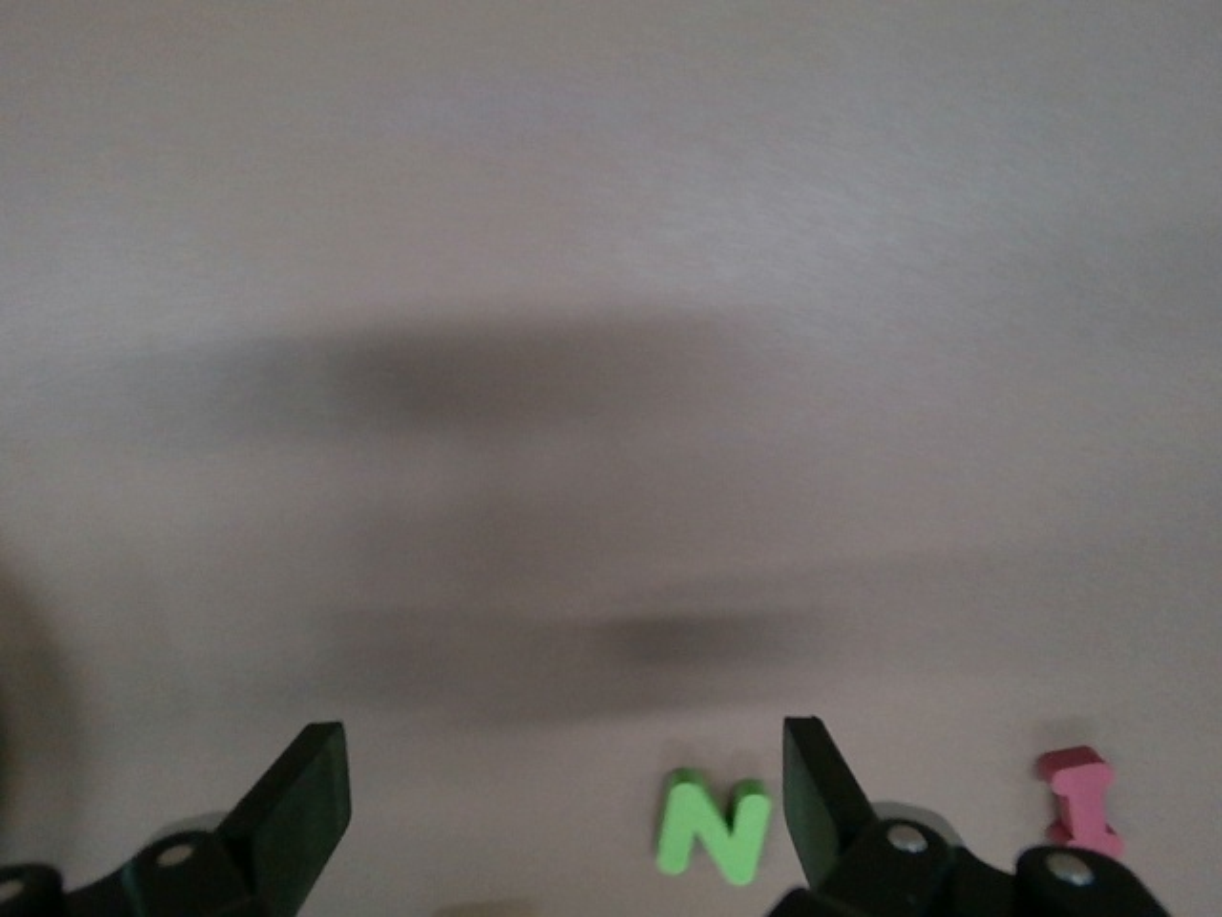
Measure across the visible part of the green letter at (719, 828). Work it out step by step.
Physical span ≈ 3.2 cm
Edge pixels: (661, 818), (764, 836)
Span in the image = √((764 − 661)² + (836 − 818)²) = 105 px
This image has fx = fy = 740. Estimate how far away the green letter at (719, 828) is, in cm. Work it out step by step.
Depth = focal length × physical span / span in the image = 740 × 3.2 / 105 = 22.6 cm
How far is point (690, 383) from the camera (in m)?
0.20
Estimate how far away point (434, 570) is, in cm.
21.3
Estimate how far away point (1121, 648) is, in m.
0.21
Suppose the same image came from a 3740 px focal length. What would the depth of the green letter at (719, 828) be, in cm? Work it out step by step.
Depth = focal length × physical span / span in the image = 3740 × 3.2 / 105 = 114.0 cm
